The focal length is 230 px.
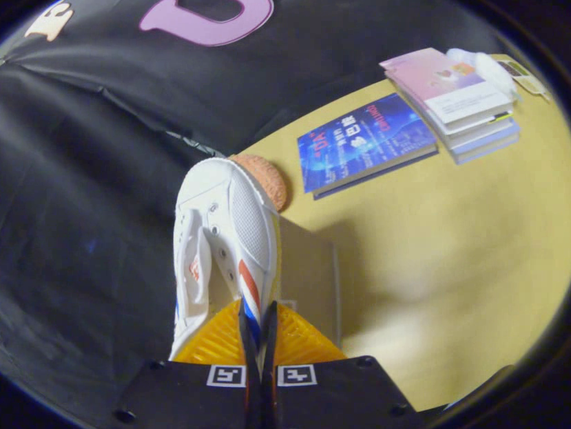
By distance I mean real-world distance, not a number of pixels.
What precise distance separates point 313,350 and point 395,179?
350 millimetres

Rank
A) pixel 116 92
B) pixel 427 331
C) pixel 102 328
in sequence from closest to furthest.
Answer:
pixel 427 331 → pixel 102 328 → pixel 116 92

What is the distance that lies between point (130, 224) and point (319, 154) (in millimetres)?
567

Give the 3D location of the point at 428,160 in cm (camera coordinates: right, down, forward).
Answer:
(24.5, -10.5, 31.9)

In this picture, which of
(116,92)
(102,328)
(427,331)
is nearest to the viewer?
(427,331)

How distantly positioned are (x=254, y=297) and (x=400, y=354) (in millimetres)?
289

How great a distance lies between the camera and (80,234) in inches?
16.66

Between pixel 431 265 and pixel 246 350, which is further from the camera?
pixel 431 265

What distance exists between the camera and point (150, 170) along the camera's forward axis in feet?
2.091

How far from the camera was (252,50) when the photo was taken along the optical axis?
0.450m

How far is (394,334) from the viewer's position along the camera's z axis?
26.2cm

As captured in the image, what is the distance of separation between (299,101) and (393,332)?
2.361 feet

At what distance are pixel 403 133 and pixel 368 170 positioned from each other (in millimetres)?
102

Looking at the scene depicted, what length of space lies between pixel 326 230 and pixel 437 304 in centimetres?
25.1

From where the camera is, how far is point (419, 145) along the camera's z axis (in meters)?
0.303

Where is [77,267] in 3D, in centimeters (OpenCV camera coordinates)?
(-54.7, 16.1, 39.2)

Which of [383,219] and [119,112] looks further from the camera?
[119,112]

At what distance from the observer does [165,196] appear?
0.666 metres

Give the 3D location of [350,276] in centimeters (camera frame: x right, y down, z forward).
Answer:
(11.0, 11.7, 35.1)

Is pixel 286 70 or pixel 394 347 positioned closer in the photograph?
pixel 394 347

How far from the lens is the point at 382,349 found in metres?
0.261

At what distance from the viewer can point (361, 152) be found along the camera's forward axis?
37.4 centimetres

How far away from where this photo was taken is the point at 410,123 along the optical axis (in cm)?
32.2
